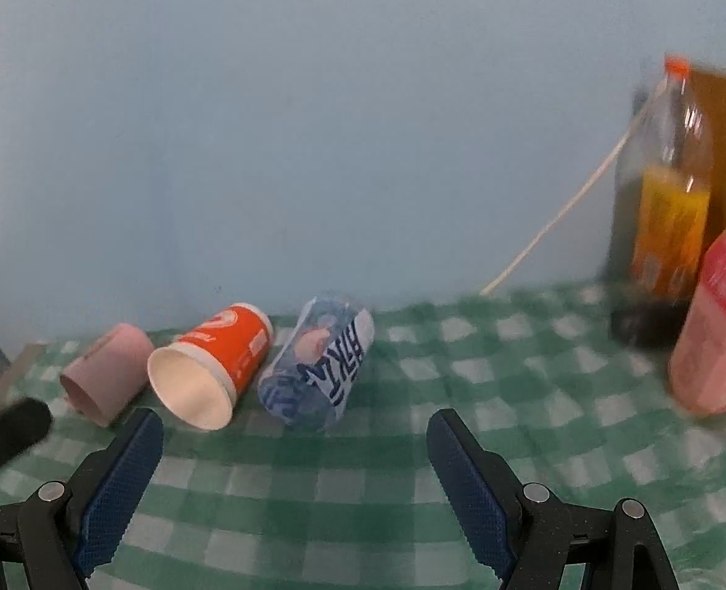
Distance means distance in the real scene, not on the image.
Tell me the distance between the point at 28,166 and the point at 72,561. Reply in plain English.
50 centimetres
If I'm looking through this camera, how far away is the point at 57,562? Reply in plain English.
Roughly 4 centimetres from the viewpoint.
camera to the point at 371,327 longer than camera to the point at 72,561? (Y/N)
Y
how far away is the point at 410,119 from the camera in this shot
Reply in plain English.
Roughly 32 centimetres.
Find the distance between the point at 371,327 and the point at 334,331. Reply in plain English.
5 centimetres
